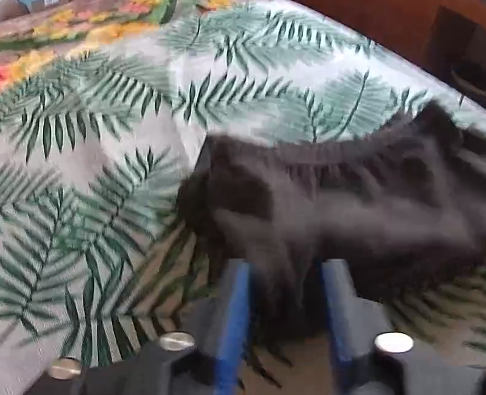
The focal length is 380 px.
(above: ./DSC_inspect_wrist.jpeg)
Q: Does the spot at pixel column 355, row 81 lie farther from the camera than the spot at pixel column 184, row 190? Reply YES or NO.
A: YES.
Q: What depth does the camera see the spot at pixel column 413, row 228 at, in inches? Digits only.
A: 7.0
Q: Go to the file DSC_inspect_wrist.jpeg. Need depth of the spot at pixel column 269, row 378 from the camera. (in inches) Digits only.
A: 6.4
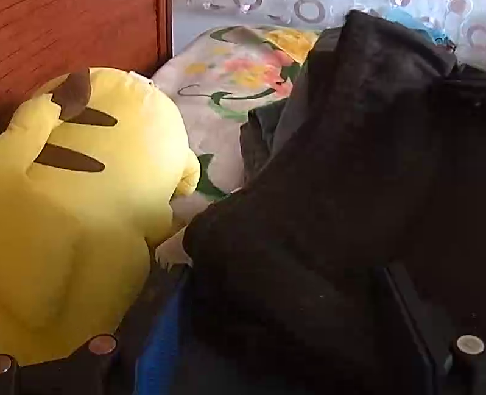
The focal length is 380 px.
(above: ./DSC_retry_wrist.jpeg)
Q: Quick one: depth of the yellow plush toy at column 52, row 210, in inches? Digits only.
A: 12.6
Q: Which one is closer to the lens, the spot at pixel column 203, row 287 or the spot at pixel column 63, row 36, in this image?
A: spot at pixel column 203, row 287
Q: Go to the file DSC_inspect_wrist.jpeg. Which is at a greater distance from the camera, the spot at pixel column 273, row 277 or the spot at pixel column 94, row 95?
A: spot at pixel column 94, row 95
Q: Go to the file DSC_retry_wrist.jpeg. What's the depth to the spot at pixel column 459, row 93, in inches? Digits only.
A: 7.6
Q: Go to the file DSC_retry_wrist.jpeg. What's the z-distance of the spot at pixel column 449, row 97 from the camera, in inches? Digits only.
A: 7.9
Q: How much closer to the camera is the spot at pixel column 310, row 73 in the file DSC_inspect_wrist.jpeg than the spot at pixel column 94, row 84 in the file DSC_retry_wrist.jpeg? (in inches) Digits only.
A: 3.3
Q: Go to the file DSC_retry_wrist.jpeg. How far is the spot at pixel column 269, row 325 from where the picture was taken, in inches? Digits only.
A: 4.5
